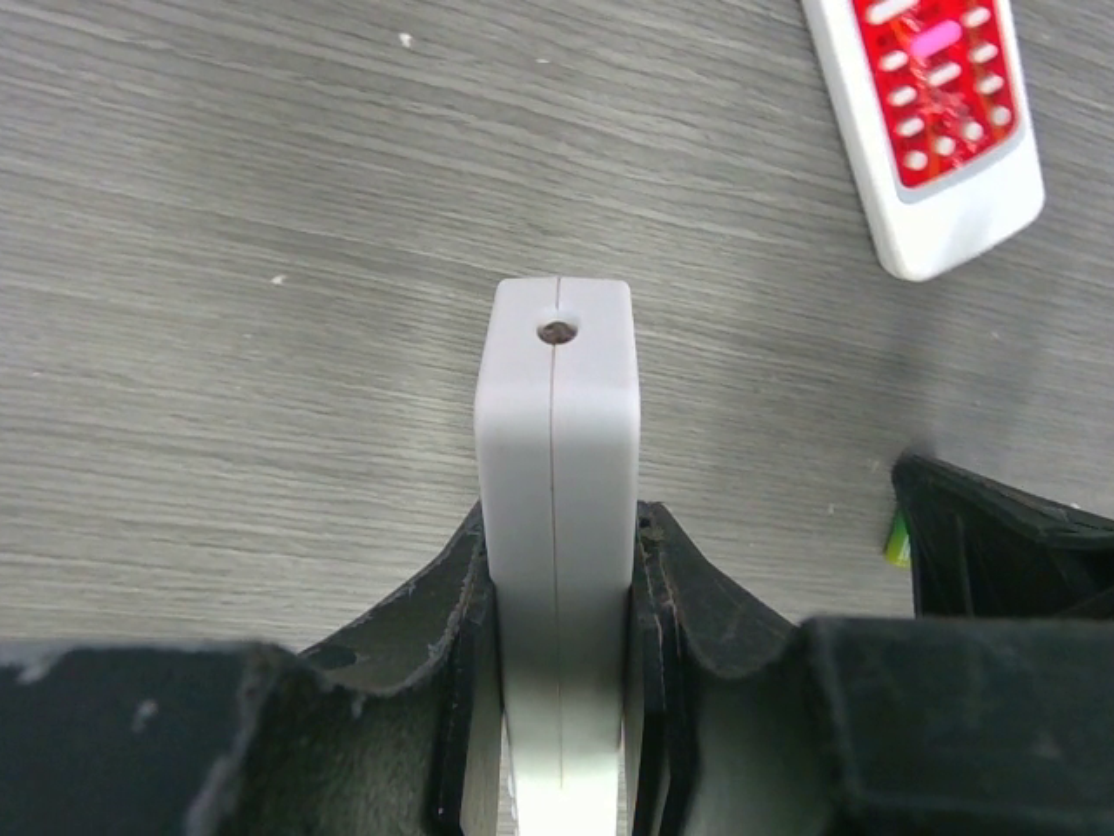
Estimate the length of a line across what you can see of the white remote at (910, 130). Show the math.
Real size: about 5.6 cm
Edges: (844, 144), (1027, 107)
Apparent size = sqrt((1027 - 844)^2 + (144 - 107)^2) = 187 px
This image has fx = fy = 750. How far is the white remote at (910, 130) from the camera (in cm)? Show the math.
Depth = focal length * real size / apparent size = 750 * 5.6 / 187 = 22.5 cm
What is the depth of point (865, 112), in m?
0.21
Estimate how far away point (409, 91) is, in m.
0.20
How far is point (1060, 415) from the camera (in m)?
0.29
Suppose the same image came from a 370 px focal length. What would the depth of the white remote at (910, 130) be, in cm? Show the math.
Depth = focal length * real size / apparent size = 370 * 5.6 / 187 = 11.1 cm
